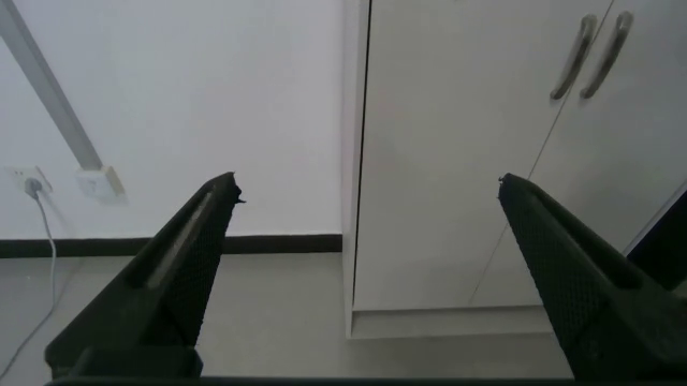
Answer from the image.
Camera-to-surface at x=280, y=275 range? Give it in cm.

101.2

Please identify which of the surface at x=440, y=317 and the surface at x=479, y=162 is nearest the camera.

surface at x=479, y=162

How much more depth does the surface at x=434, y=290 have than the surface at x=493, y=212? Give it in cm.

15.9

Pick the farther one: the surface at x=442, y=248 or the surface at x=162, y=147.

surface at x=162, y=147

Between the surface at x=440, y=317 and the surface at x=162, y=147, what's the distance? Give it in cm.

81.6

need distance the surface at x=442, y=248 to the surface at x=493, y=212
Give it in cm.

11.6

